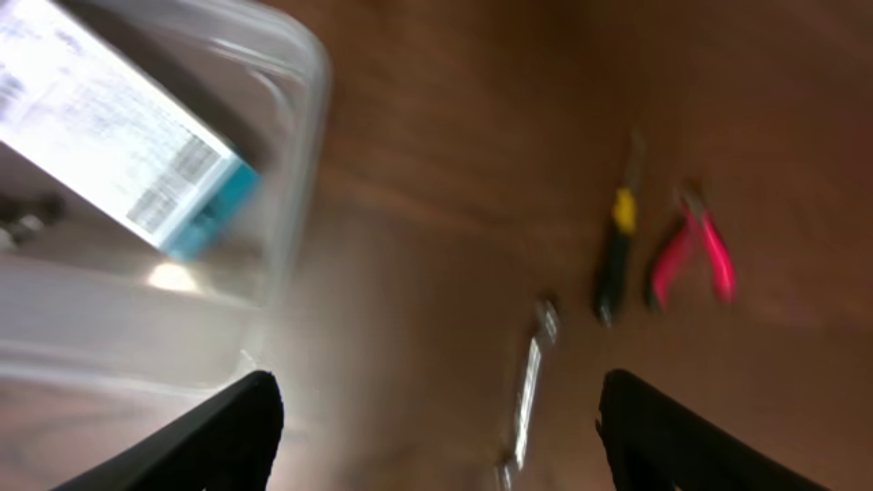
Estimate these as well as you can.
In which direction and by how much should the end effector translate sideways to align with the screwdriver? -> Best guess: 144 mm to the right.
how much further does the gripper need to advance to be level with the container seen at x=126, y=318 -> Something like 175 mm.
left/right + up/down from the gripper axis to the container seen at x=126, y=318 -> Move the gripper 208 mm to the left and 98 mm down.
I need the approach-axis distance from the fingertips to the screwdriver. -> Looks like 245 mm.
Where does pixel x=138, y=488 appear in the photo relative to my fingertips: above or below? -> In the photo, pixel x=138, y=488 is below the fingertips.
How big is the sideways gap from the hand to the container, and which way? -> I'd say 208 mm to the left.
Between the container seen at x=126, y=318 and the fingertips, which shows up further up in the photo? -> The container seen at x=126, y=318 is further up in the photo.
